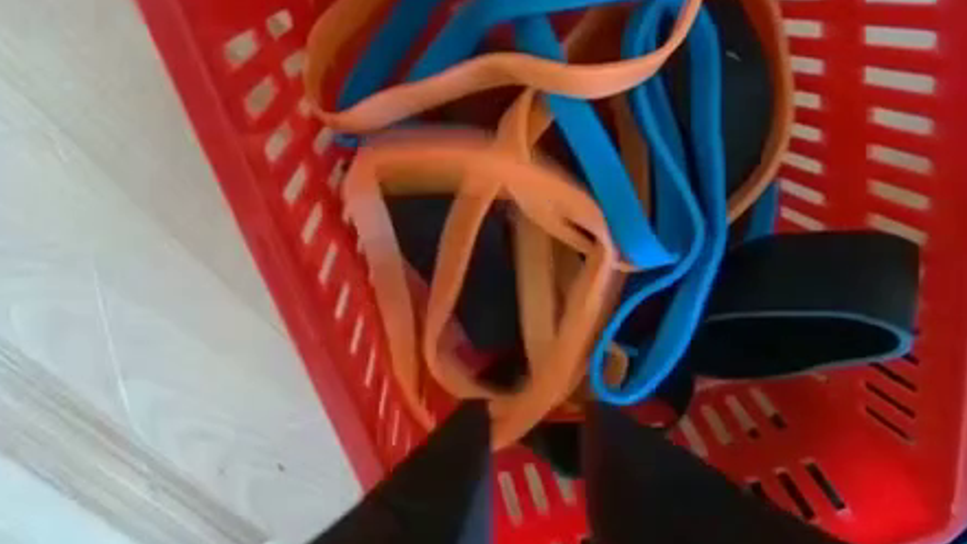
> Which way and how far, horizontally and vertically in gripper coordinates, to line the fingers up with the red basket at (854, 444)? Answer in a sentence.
It's 7.7 cm to the right and 3.1 cm down in the gripper's frame.
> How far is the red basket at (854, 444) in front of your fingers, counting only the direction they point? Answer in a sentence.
It's 4.8 cm.
